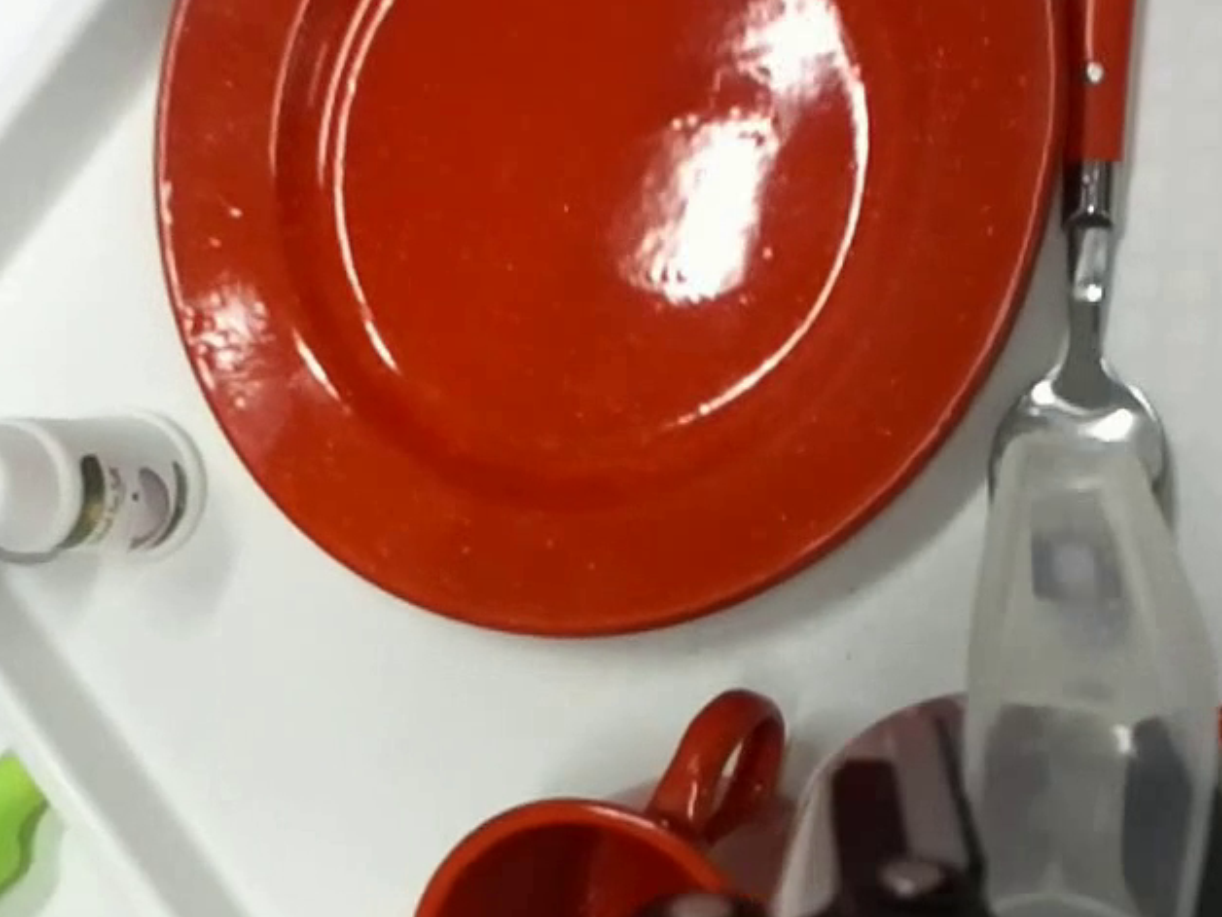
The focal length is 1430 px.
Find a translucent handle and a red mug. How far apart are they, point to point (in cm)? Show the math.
Translucent handle: at (1088, 686), depth ≈ 16.0 cm
Red mug: at (561, 867), depth ≈ 36.1 cm
Difference in the image plane ≈ 10.3 cm
Depth difference = 36.1 − 16.0 = 20.1 cm
Straight-line distance = √(difference in the image plane² + depth difference²) = √(10.3² + 20.1²) = 22.6 cm
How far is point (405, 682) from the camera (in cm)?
42.1
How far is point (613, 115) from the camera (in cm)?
38.4
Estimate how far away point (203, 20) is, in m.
0.403
